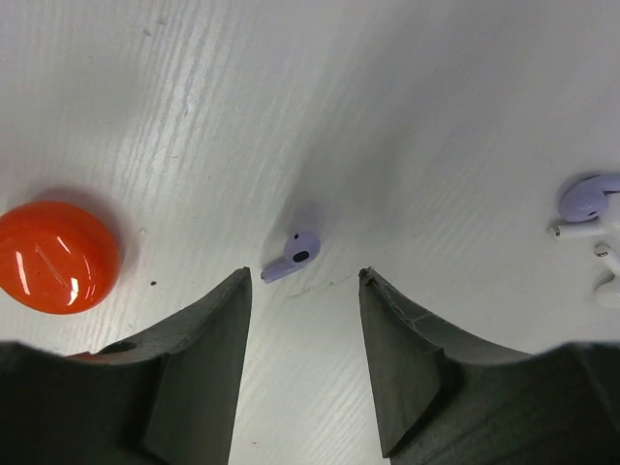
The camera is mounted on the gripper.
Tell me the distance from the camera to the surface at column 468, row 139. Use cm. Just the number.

14.4

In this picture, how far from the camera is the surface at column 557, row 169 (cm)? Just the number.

14.9

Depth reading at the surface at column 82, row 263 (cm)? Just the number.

14.6

